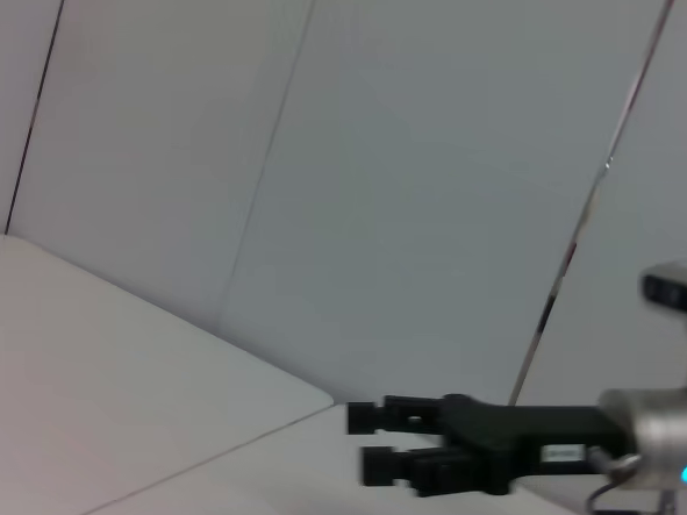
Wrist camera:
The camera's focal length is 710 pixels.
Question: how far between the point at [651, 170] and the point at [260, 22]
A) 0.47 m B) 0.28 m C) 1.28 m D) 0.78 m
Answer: A) 0.47 m

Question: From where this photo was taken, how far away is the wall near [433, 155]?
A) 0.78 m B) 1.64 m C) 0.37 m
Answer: A) 0.78 m

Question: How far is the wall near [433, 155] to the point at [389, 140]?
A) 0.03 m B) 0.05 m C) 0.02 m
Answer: B) 0.05 m

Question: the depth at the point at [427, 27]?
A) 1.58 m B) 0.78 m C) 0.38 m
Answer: B) 0.78 m

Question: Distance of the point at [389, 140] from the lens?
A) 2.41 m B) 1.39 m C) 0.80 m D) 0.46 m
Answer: C) 0.80 m

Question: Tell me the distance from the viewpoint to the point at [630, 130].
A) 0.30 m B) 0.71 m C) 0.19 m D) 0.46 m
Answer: B) 0.71 m

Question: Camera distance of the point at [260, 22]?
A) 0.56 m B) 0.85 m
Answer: B) 0.85 m

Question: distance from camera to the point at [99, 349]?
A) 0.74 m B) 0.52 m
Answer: A) 0.74 m

